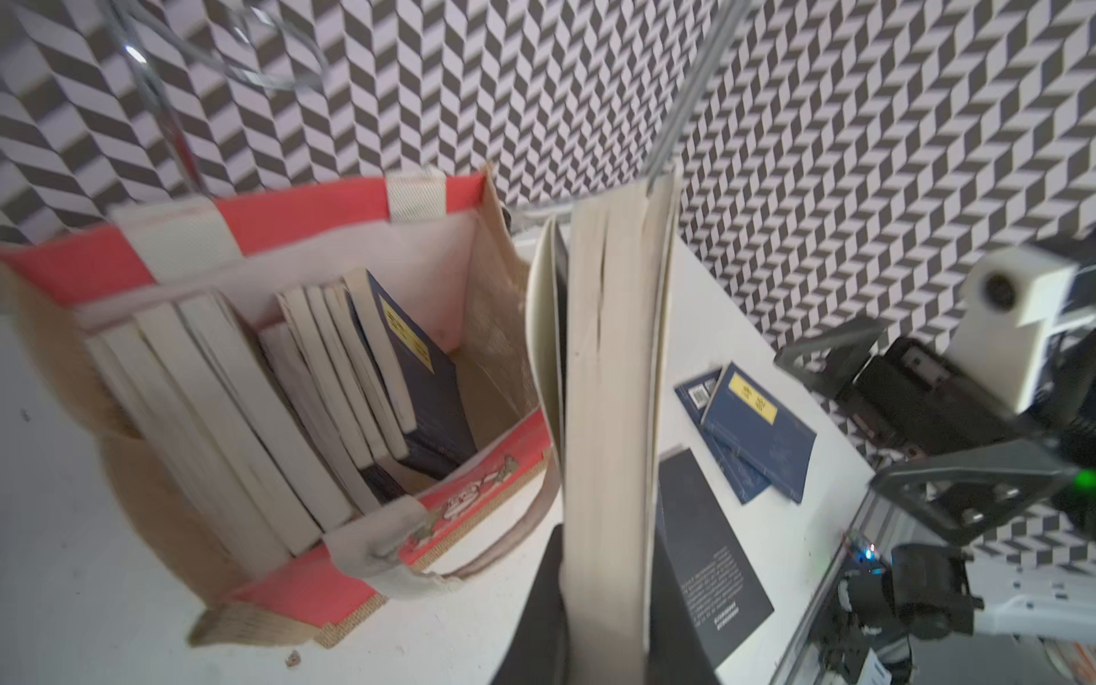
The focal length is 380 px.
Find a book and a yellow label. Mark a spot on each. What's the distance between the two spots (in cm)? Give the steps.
Book: pixel (748, 419), depth ~ 60.2 cm
Yellow label: pixel (740, 386), depth ~ 63.8 cm
Difference in the image plane ~ 4.6 cm
Depth difference = 63.8 - 60.2 = 3.6 cm
Straight-line distance = sqrt(difference in the image plane**2 + depth difference**2) = sqrt(4.6**2 + 3.6**2) = 5.8 cm
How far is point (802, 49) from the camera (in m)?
0.61
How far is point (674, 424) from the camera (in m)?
0.58
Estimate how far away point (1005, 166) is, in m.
0.50
